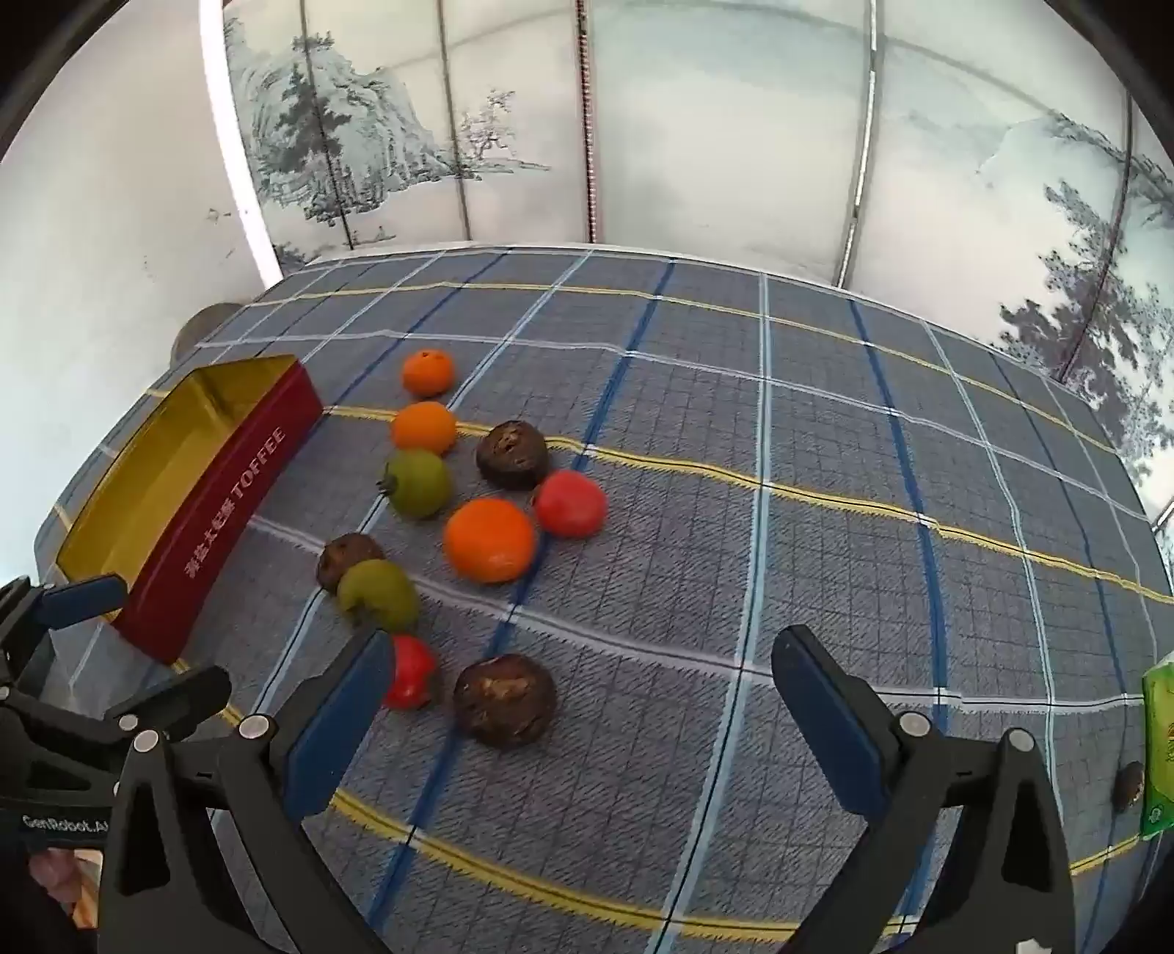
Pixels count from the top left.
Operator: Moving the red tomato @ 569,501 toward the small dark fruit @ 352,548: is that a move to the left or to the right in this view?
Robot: left
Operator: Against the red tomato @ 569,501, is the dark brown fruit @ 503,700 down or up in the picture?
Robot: down
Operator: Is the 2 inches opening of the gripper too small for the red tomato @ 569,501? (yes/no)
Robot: no
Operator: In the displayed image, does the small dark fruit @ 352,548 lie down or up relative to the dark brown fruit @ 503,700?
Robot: up
